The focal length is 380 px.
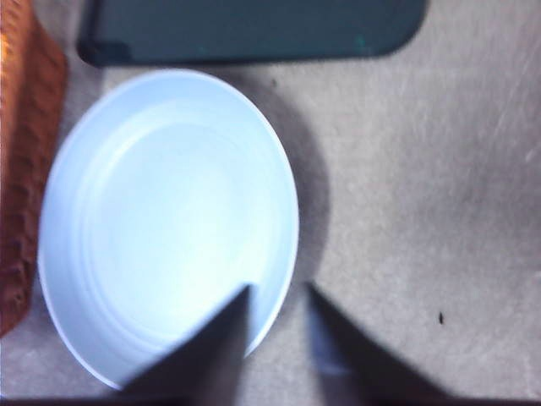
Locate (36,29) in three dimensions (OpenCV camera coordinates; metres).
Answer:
(-0.172, -0.123, 0.272)

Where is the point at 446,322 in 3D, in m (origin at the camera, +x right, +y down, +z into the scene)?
(0.082, 0.058, 0.186)

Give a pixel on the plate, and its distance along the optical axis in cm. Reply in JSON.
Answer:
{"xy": [169, 219], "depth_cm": 26.0}

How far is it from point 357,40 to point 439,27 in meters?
0.042

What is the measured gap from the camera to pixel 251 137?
0.240 m

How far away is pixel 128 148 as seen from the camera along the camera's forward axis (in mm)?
279

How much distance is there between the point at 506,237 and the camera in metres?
0.180

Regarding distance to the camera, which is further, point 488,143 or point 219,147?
point 219,147

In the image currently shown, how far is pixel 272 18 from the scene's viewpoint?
24.2cm

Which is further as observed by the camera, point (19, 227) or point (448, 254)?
point (19, 227)

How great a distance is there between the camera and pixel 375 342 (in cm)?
8.5

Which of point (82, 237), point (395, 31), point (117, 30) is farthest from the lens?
point (117, 30)

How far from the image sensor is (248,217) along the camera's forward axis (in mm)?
236

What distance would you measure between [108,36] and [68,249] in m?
0.167

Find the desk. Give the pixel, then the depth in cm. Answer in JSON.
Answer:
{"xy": [423, 212], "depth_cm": 19.6}

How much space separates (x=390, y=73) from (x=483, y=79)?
0.047 meters

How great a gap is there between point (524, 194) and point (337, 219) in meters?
0.089

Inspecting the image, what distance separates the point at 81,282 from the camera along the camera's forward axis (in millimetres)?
271

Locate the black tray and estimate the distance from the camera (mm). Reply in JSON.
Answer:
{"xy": [254, 30], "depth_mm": 246}

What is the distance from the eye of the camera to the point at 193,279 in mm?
246
